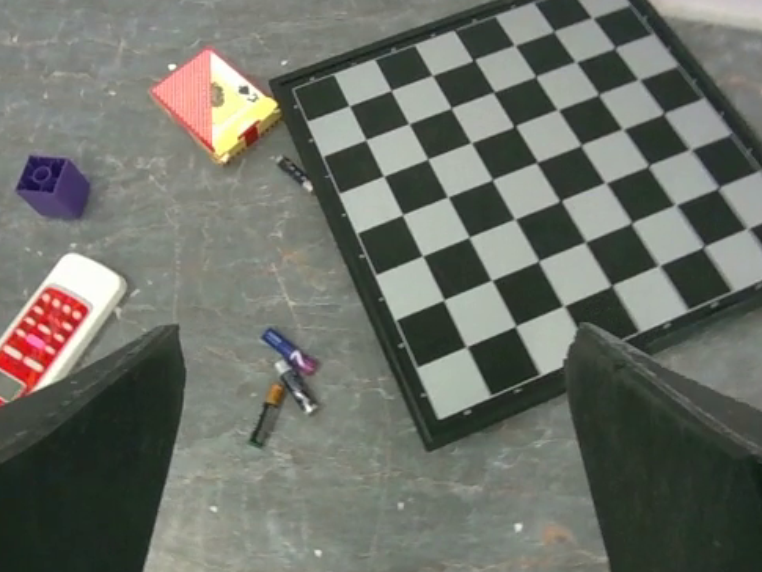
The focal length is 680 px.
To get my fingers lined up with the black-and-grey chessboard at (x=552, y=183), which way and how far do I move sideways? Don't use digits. five inches to the right
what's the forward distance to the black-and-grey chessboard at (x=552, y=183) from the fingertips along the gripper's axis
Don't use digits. eleven inches
